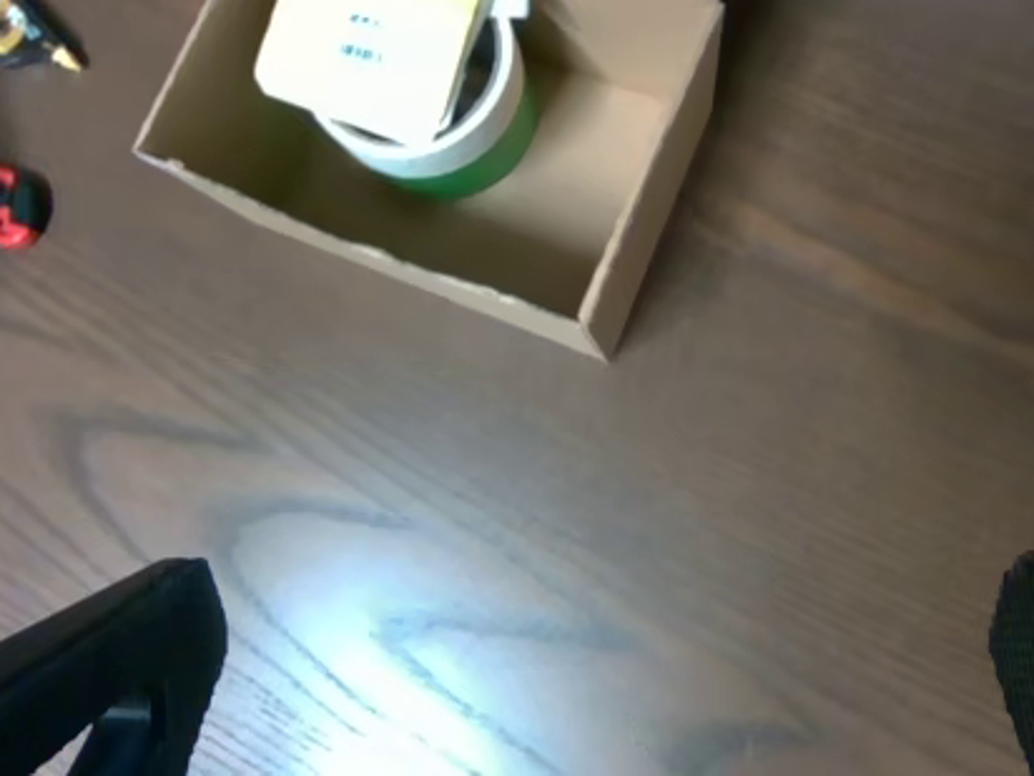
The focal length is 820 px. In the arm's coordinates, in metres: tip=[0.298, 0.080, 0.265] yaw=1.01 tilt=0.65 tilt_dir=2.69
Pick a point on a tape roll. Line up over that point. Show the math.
Tape roll: pixel (450, 169)
Where the gripper would land: (655, 529)
Offset right in the picture ≈ -0.083 m
Offset up in the picture ≈ 0.150 m
Picture right, in the arm's axes = (cos(yaw), sin(yaw)) = (cos(1.01), sin(1.01)) = (0.532, 0.847)
Picture up, in the arm's axes = (-sin(yaw), cos(yaw)) = (-0.847, 0.532)
Move = offset right × picture right + offset up × picture up = -0.083 × (0.532, 0.847) + 0.150 × (-0.847, 0.532) = (-0.171, 0.009) m
New position = tip + move = (0.298, 0.080) + (-0.171, 0.009) = (0.127, 0.089) m
Distance to move = √((-0.171)² + 0.009²) = 0.171 m
Lined up to begin with (within 0.02 m)? 0.171 ≥ 0.02, so no
